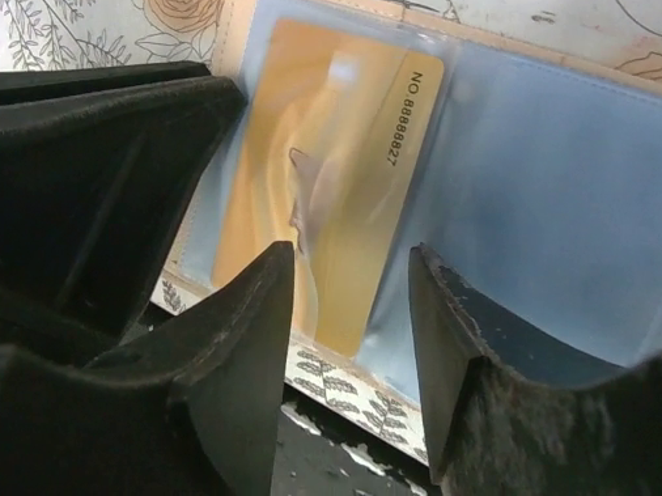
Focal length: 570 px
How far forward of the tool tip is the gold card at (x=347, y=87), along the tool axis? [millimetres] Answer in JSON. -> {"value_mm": 44}
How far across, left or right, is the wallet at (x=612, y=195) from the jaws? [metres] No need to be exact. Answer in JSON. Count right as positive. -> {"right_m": 0.06}
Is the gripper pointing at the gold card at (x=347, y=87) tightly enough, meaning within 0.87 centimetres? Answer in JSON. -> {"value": false}
